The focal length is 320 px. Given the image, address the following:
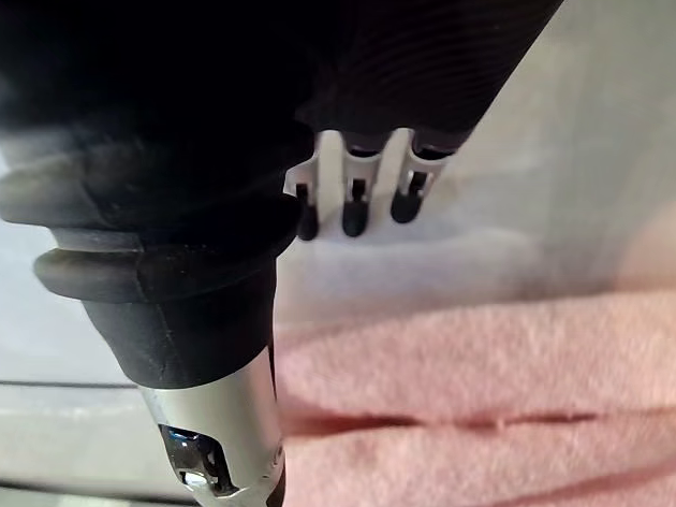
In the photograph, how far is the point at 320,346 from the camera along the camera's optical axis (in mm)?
207

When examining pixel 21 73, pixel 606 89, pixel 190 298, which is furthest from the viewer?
pixel 606 89

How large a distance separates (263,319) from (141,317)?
0.085 feet

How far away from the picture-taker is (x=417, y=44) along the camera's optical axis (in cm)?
6.5

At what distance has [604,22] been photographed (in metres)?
0.123

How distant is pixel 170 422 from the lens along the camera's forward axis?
0.079 metres

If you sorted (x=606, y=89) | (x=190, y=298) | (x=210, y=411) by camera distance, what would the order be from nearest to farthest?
(x=190, y=298) → (x=210, y=411) → (x=606, y=89)

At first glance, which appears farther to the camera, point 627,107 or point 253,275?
point 627,107

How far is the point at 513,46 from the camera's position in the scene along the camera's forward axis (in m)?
0.071

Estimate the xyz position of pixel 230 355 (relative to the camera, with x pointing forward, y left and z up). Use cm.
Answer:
(7.4, 2.5, -2.4)

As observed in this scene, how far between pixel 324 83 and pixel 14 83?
4.8 centimetres

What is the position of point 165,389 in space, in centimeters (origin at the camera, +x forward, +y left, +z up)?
(7.2, 3.9, -3.1)

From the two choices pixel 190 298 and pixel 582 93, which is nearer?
pixel 190 298

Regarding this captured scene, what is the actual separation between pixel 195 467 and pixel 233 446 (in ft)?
0.037

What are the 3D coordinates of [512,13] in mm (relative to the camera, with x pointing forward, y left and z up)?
(65, -34, 46)

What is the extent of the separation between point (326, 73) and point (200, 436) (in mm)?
91

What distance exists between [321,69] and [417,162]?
0.077 m

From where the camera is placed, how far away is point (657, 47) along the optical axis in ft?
0.411

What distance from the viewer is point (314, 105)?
69 millimetres

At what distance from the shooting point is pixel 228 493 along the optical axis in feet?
0.307

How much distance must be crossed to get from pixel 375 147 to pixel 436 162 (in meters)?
0.025

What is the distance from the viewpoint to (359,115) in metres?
0.083

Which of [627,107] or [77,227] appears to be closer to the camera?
[77,227]
